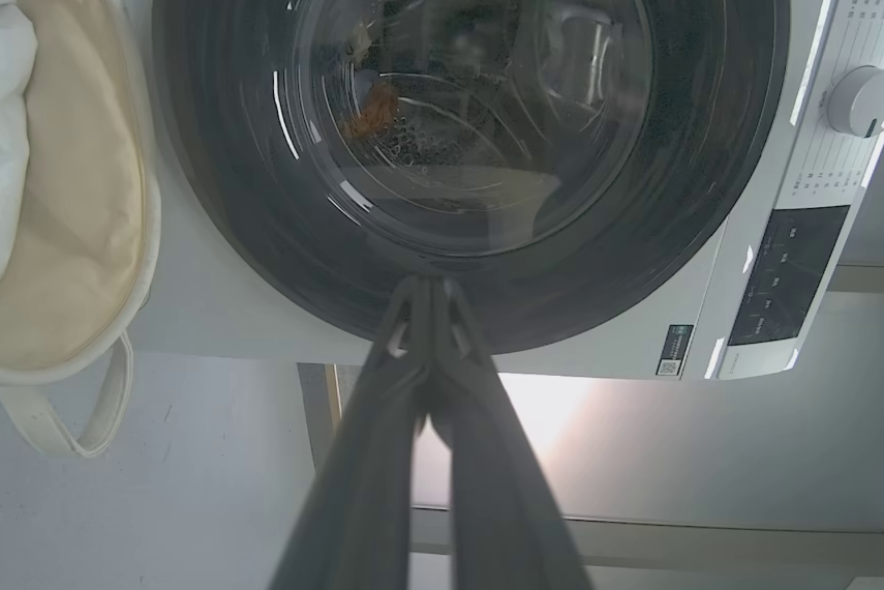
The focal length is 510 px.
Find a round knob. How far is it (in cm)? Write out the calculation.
Location: (869, 90)
Opposite edges: (857, 136), (874, 68)
Size in the image = √((874 - 857)² + (136 - 68)²) = 70 px
Physical size ≈ 4.9 cm
Depth = focal length × physical size / size in the image = 510 × 4.9 / 70 = 35.7 cm
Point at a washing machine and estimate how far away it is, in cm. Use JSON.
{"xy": [662, 106], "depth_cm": 40.8}
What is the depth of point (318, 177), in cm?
46.9
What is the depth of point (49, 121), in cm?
42.8
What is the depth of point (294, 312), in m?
0.558
